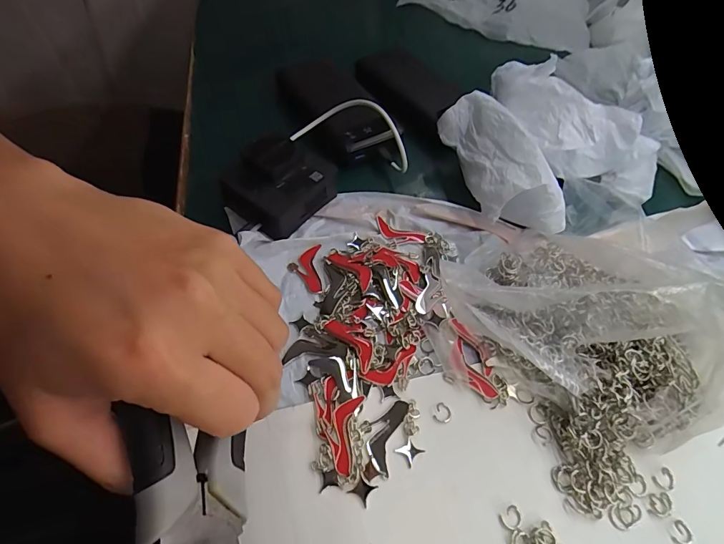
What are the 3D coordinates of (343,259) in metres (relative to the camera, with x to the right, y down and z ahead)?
(-0.015, -0.010, 0.328)

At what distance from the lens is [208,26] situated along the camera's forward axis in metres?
0.59

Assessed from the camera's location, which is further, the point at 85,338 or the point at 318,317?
the point at 318,317

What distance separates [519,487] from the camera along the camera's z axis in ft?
0.81

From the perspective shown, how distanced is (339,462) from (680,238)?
35.4 cm

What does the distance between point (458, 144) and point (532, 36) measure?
28.6 cm

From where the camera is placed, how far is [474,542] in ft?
0.75

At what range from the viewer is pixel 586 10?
57.7 cm

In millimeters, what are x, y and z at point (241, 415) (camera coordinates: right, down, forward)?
(-43, 51, 144)

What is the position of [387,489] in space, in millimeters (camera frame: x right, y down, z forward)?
(15, 129, 240)

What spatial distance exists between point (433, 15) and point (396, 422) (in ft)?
1.87

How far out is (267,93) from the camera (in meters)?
0.83

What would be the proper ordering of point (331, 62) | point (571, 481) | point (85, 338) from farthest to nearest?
point (331, 62) > point (571, 481) > point (85, 338)

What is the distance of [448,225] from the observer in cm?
35.8

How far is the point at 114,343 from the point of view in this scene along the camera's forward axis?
4.72 inches

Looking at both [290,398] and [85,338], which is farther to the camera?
[290,398]

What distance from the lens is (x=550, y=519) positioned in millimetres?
237

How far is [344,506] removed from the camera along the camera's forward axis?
0.767 ft

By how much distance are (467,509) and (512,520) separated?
2.6 cm

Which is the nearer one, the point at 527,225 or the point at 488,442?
the point at 488,442

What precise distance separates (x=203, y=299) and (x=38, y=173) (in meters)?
0.09

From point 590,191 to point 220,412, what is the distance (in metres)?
0.33

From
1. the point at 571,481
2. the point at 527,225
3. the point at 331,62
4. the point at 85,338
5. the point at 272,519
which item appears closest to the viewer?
the point at 85,338
